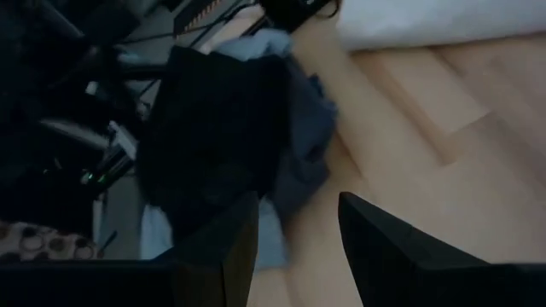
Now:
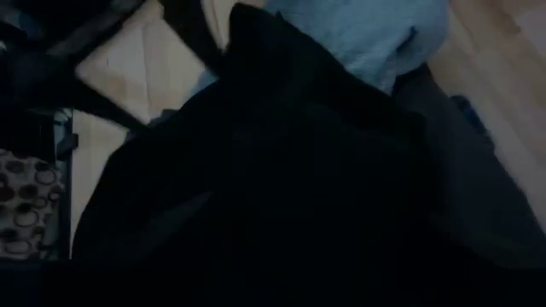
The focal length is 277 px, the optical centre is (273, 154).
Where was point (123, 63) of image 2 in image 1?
hidden
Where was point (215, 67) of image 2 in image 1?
moved
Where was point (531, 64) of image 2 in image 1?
out of view
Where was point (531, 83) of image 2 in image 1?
out of view
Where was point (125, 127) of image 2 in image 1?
moved
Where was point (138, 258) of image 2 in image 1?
on the gripper
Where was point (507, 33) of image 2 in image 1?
out of view
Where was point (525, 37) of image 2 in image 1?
out of view
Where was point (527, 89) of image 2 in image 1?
out of view
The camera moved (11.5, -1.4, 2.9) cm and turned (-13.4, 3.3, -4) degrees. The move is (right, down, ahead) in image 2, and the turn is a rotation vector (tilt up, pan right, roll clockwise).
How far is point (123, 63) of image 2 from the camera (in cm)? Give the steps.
In image 1: hidden, so can't triangulate
Estimated depth ≈ 43.8 cm
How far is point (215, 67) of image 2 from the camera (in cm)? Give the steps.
In image 1: it moved, so can't triangulate
Estimated depth ≈ 18.4 cm
